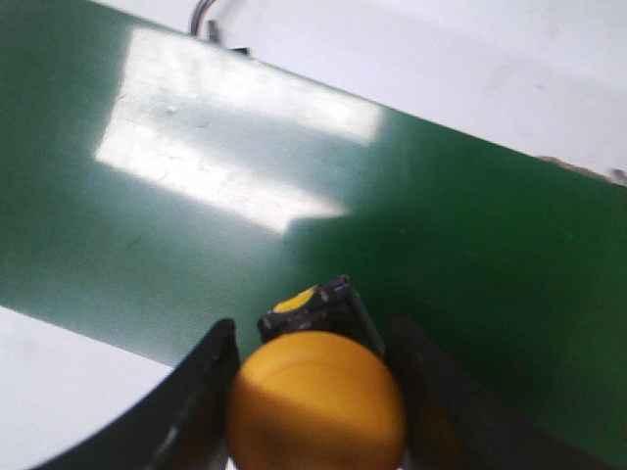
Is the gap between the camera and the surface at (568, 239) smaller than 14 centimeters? no
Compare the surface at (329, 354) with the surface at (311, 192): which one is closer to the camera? the surface at (329, 354)
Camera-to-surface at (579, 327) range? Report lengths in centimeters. 22.0 centimeters
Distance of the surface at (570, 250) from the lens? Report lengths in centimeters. 21.9 centimeters
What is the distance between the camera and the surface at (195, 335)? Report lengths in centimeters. 22.7 centimeters
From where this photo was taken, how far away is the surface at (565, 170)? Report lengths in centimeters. 21.8 centimeters
